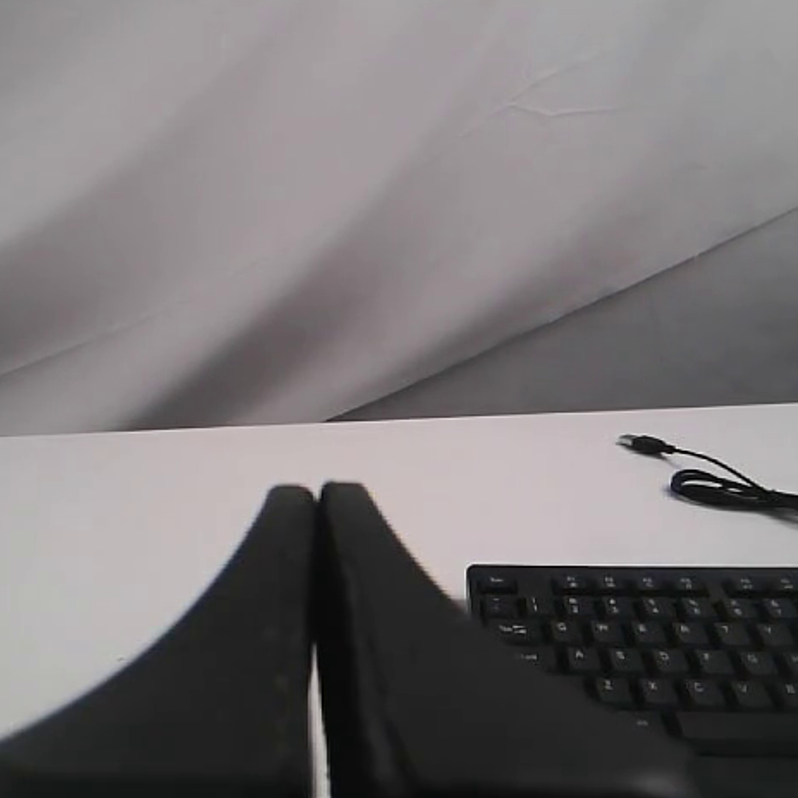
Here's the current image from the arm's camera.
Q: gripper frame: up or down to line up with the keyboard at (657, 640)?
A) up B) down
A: B
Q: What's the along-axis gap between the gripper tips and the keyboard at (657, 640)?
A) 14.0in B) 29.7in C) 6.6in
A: C
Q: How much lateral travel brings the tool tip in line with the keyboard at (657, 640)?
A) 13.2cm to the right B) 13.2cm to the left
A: A
